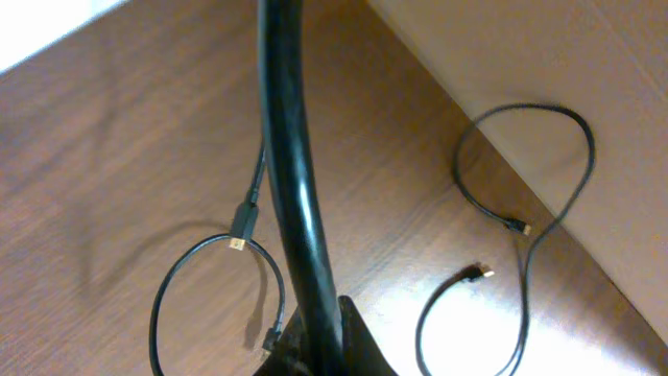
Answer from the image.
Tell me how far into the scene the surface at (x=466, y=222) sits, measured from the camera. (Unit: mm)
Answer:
437
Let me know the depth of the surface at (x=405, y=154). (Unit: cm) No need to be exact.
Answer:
44
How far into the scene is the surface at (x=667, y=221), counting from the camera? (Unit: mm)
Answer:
353
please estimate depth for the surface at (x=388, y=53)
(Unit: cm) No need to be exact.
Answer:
46
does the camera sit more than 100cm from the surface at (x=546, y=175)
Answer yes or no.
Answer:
No.
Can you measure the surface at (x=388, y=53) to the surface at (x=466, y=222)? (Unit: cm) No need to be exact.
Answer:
25
